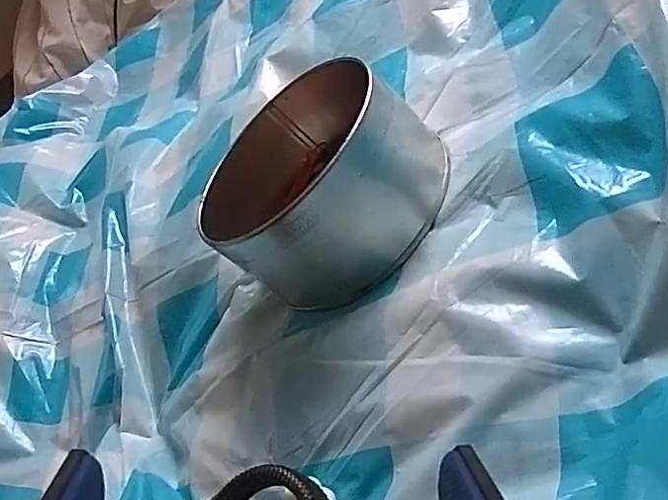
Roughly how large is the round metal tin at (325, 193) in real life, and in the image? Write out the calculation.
Real span ≈ 9.0 cm
Edge pixels: (253, 278), (404, 103)
Span in the image = √((404 - 253)² + (278 - 103)²) = 231 px
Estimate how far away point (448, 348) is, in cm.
18.1
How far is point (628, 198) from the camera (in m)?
0.150
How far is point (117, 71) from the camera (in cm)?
66.4
